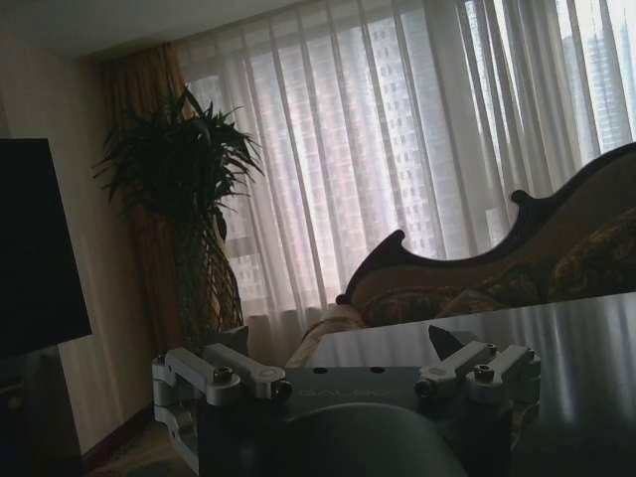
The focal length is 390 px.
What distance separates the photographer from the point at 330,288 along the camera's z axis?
8.058 feet

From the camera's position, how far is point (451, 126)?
7.427 feet

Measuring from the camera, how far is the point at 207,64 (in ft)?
8.24

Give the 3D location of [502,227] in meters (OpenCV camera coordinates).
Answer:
(1.059, -0.090, 2.248)

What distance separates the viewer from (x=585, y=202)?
160.2 centimetres

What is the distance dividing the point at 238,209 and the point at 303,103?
0.78m

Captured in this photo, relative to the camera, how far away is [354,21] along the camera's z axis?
7.610ft

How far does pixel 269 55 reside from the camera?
95.59 inches

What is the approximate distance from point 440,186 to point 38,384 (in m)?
2.37

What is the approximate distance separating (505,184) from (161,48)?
2233 millimetres

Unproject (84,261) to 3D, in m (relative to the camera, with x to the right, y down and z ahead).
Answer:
(-1.282, 0.106, 2.130)

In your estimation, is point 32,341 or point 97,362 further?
point 97,362

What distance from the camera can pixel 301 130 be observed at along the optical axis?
2.42 metres

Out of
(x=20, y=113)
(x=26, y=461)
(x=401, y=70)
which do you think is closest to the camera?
(x=26, y=461)

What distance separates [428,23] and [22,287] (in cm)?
246.3

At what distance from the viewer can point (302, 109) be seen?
241.4 centimetres

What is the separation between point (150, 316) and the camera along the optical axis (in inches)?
98.73

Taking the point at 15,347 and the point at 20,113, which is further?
the point at 20,113

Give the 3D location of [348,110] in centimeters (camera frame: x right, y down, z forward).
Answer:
(17.8, -79.8, 236.3)

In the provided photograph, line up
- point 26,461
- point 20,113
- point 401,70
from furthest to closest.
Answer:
point 401,70
point 20,113
point 26,461

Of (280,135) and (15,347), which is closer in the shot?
(15,347)

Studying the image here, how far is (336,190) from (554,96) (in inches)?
52.32

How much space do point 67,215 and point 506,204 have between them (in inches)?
95.33
